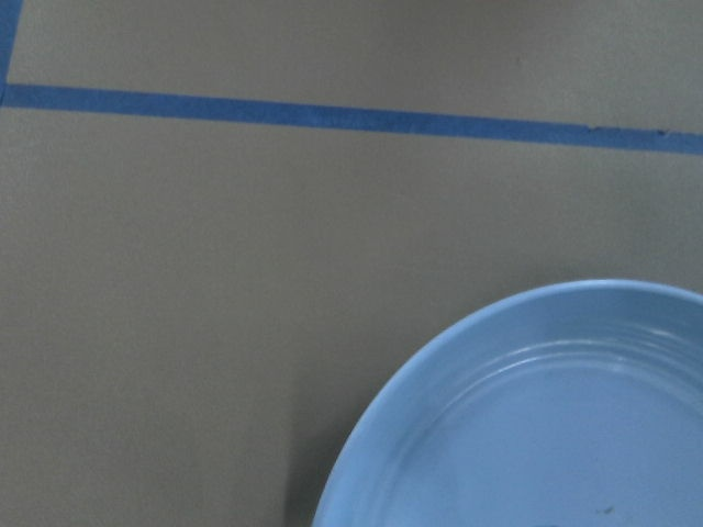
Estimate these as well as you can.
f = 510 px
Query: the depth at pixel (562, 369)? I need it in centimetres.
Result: About 17.8 centimetres
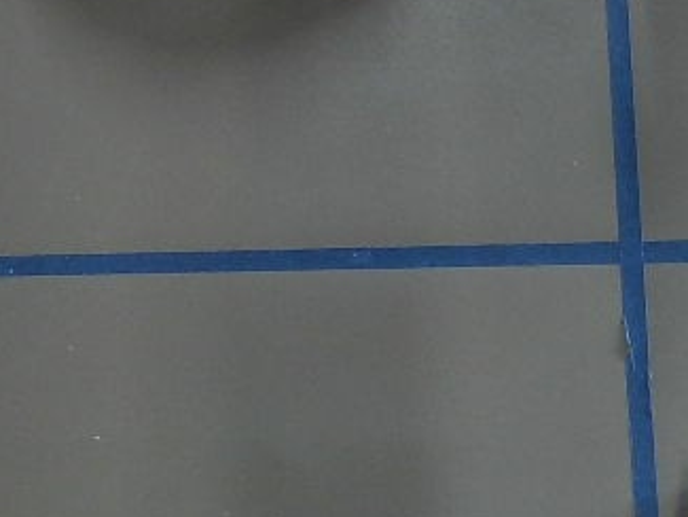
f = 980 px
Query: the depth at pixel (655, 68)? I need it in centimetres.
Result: About 44.1 centimetres
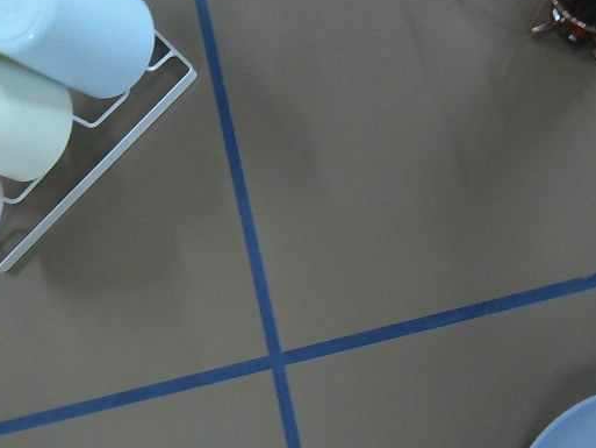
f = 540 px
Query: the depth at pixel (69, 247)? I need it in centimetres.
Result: About 44.1 centimetres
